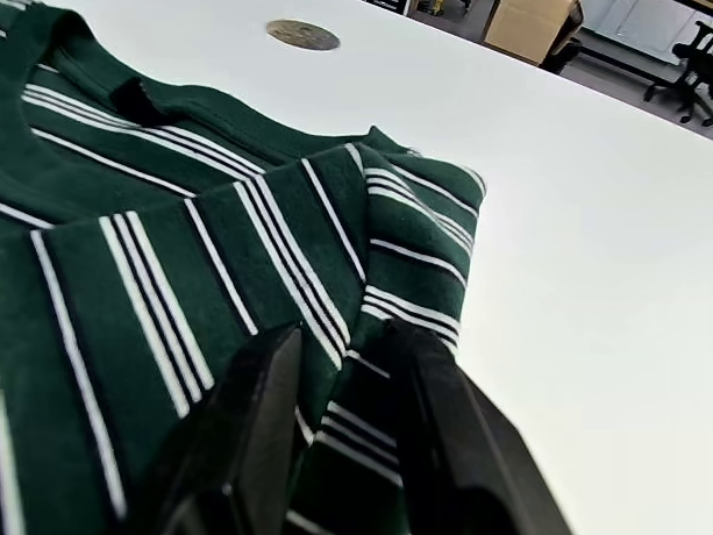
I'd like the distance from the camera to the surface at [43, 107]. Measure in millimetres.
It's roughly 164 millimetres from the lens.
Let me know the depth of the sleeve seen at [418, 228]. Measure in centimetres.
Roughly 12.9 centimetres.
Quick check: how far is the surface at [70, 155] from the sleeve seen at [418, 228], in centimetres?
14.7 centimetres
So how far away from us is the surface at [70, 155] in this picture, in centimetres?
About 15.0 centimetres from the camera.
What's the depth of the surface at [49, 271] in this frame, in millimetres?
Close to 102 millimetres.
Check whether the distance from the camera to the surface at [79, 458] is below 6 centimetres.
Nope.
